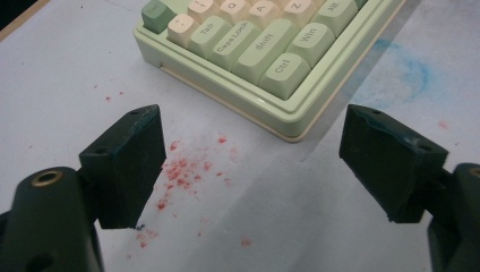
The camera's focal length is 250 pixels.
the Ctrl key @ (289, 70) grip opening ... 0.02 m
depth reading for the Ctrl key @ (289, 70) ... 0.12 m
